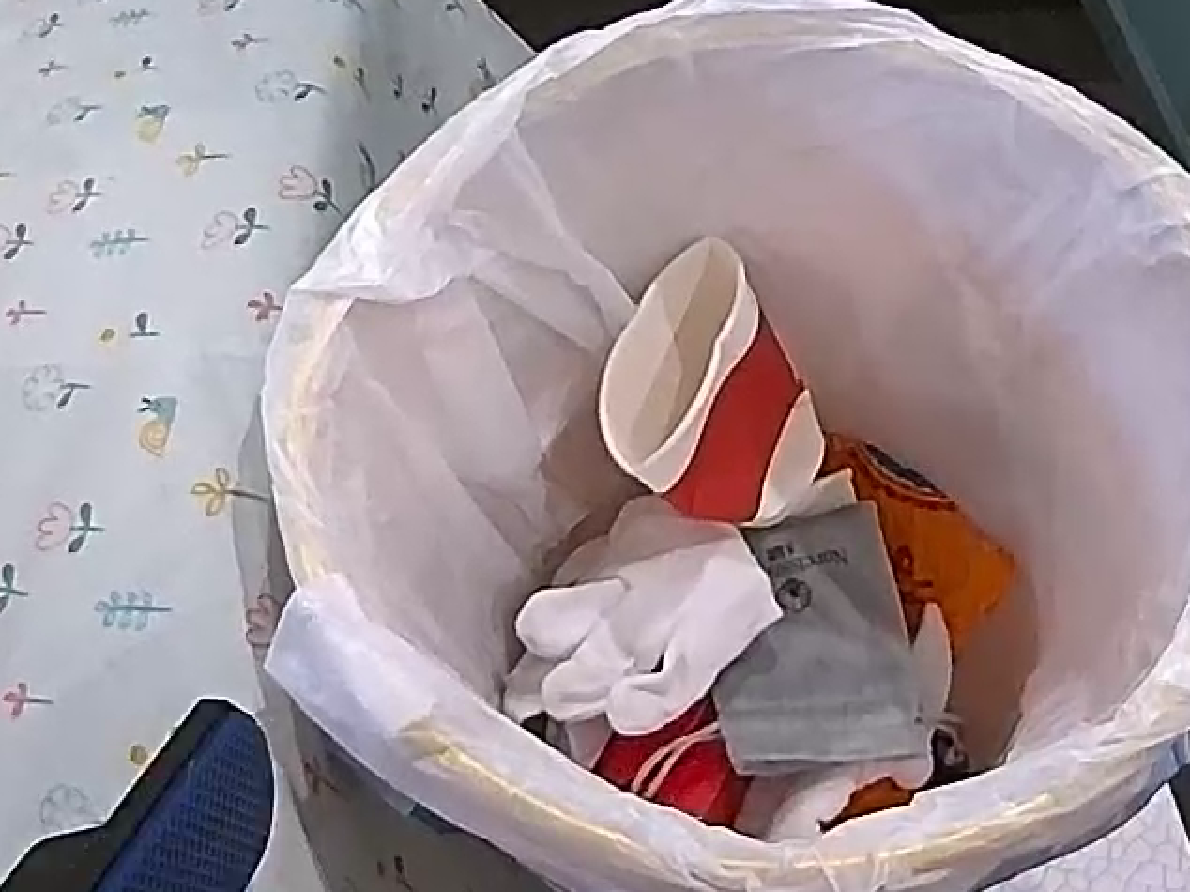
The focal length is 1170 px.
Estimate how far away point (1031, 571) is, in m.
0.424
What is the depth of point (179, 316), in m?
0.323
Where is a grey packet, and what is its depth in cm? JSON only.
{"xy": [824, 690], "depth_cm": 38.8}
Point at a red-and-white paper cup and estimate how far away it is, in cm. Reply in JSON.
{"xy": [710, 419], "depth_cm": 38.3}
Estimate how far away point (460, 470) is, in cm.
34.9
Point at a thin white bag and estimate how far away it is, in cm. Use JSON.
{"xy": [1001, 292], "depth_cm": 38.4}
